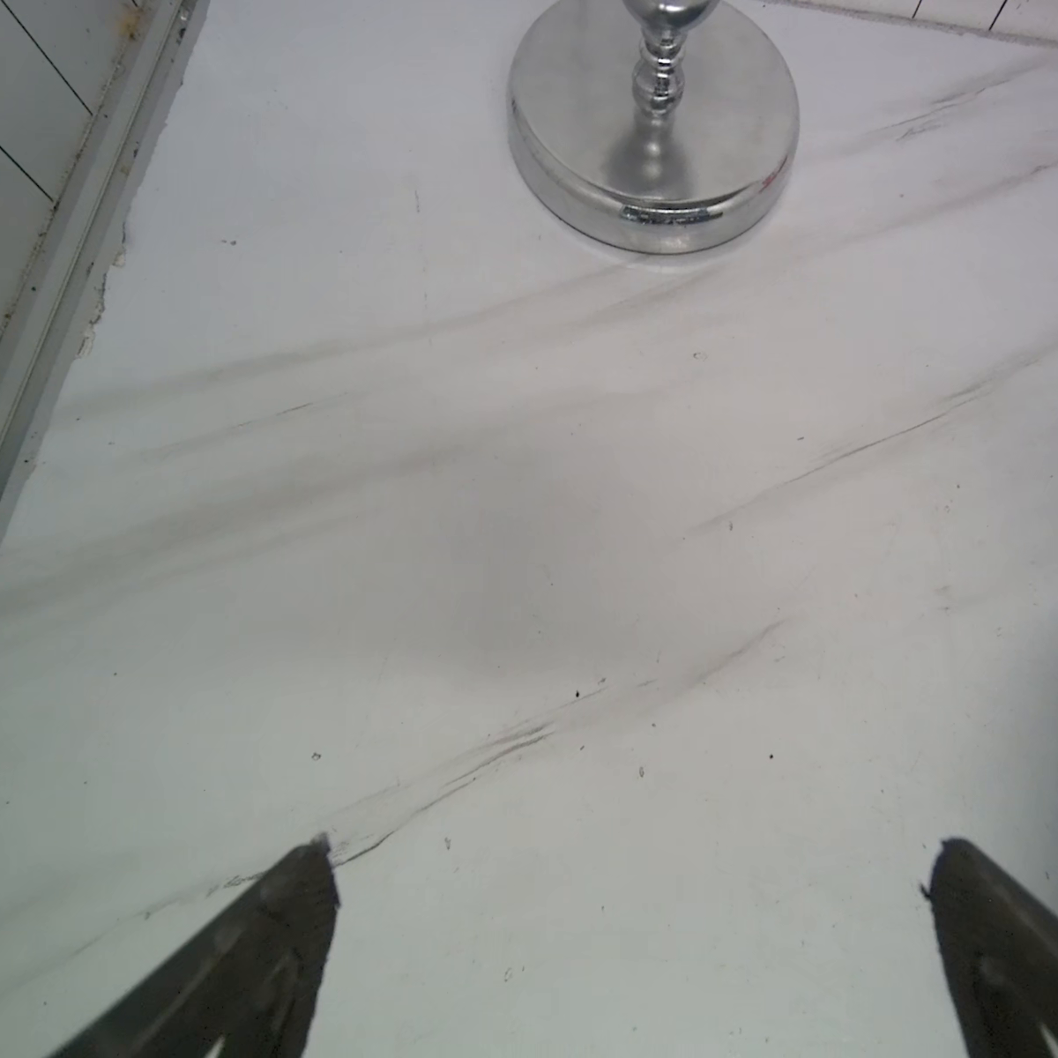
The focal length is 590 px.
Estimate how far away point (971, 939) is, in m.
0.081
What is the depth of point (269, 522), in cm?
23.4
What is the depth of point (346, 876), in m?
0.201
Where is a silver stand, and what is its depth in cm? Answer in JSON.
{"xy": [653, 130], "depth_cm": 28.1}
